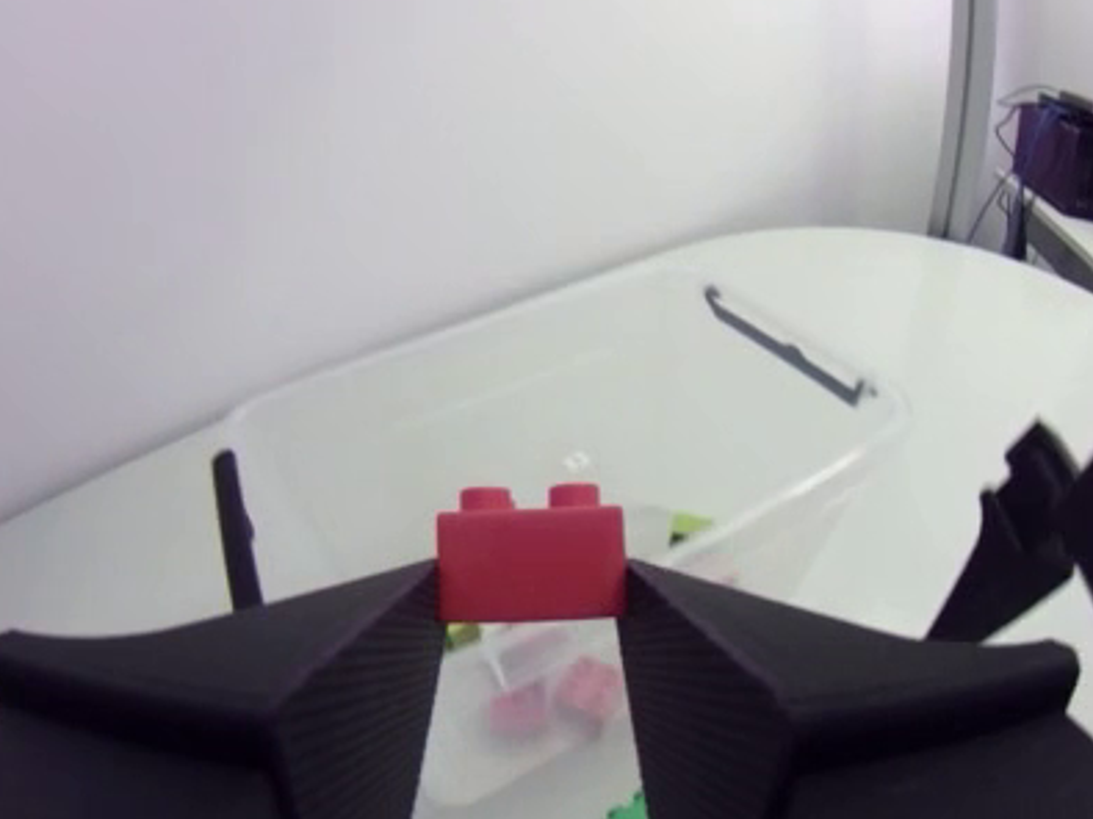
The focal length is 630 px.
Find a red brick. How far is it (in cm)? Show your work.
Location: (532, 557)
Edges: (435, 558), (623, 549)
Size in the image = sqrt((623 - 435)^2 + (558 - 549)^2) = 188 px
True size: about 3.2 cm
Depth = focal length * true size / size in the image = 630 * 3.2 / 188 = 10.7 cm
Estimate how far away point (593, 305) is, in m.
0.351
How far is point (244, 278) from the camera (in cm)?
55.3
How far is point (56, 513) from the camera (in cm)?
49.7
